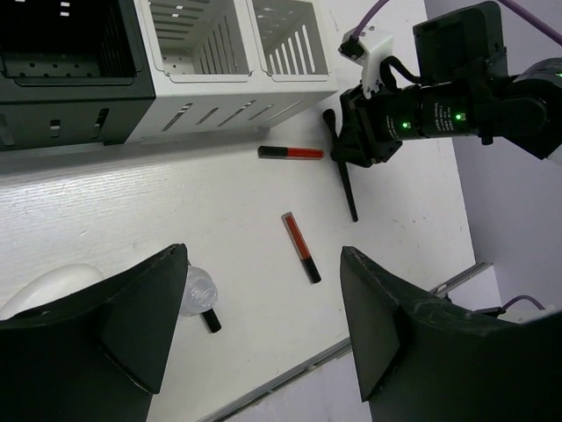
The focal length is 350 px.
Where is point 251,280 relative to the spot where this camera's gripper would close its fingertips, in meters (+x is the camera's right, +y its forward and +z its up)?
(-0.023, 0.275, -0.064)

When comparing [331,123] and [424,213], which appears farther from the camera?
[424,213]

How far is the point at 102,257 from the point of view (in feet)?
1.103

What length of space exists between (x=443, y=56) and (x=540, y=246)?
0.543 meters

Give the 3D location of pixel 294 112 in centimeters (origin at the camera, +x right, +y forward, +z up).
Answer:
(2.4, 40.1, 11.8)

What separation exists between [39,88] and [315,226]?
0.357 metres

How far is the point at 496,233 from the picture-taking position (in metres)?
0.723

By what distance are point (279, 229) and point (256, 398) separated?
20.9 centimetres

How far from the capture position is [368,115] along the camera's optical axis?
1.327 ft

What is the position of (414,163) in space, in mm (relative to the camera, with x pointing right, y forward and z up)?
(258, 630, 94)

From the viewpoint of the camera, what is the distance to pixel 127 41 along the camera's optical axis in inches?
9.44

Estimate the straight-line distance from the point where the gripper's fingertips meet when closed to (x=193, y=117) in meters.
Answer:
0.214

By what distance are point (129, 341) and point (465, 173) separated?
2.624 ft

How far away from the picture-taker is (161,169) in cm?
37.5

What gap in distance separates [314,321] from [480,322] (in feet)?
1.391

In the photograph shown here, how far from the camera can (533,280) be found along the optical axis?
692mm

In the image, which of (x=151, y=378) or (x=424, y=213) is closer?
(x=151, y=378)

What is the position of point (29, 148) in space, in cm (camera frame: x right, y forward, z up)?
(-21.1, 29.4, 5.7)

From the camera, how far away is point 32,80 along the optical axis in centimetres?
20.6

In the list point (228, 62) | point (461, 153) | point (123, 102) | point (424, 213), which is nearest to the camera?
point (123, 102)

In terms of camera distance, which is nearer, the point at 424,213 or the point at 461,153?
the point at 424,213

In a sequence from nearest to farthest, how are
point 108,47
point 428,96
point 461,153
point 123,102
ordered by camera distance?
point 123,102 → point 108,47 → point 428,96 → point 461,153

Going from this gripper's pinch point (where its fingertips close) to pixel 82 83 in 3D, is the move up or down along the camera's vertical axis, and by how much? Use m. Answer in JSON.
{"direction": "up", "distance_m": 0.102}

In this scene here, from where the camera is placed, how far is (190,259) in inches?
15.15

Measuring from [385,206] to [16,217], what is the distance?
0.496 meters

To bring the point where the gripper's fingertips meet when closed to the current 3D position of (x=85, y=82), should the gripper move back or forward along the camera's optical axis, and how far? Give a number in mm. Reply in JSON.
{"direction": "forward", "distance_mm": 73}

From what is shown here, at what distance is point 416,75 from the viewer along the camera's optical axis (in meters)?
0.658
